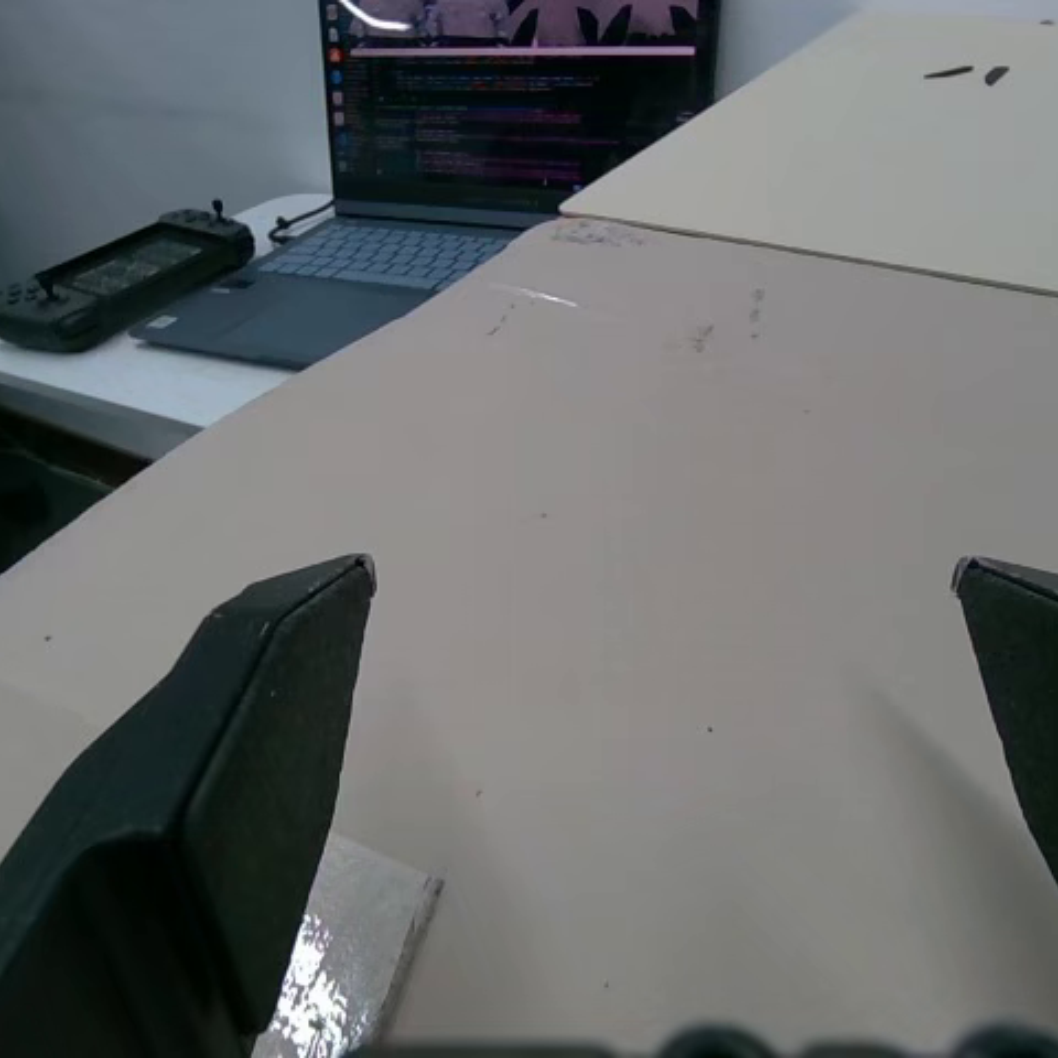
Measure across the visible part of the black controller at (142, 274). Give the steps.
Actual size ~ 21.6 cm
Endpoints: (1, 338), (248, 227)
Size in pixels = sqrt((248 - 1)**2 + (338 - 227)**2) = 271 px
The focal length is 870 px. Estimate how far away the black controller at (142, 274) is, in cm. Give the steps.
Distance from the camera = focal length * actual size / size in pixels = 870 * 21.6 / 271 = 69.3 cm
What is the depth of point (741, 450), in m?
0.195
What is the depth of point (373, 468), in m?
0.197
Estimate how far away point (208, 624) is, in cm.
7.6
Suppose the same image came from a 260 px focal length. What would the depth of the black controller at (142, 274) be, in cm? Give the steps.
Distance from the camera = focal length * actual size / size in pixels = 260 * 21.6 / 271 = 20.7 cm
